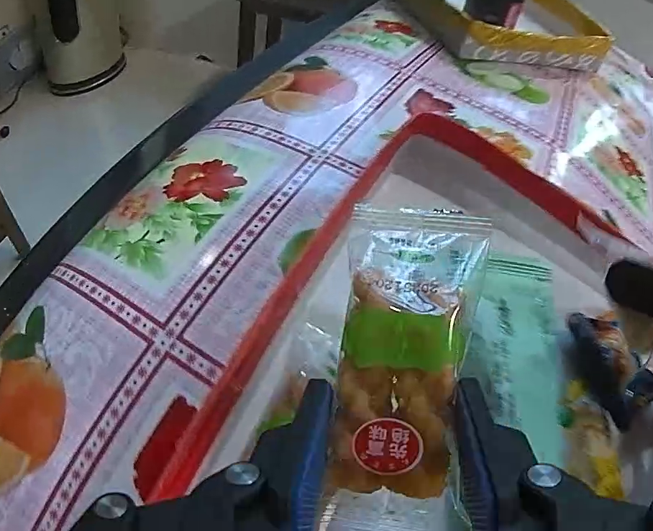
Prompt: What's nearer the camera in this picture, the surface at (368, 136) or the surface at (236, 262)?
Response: the surface at (236, 262)

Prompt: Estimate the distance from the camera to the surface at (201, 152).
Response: roughly 22.3 cm

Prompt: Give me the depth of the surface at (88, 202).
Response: roughly 24.1 cm

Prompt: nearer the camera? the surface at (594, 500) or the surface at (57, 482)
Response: the surface at (594, 500)

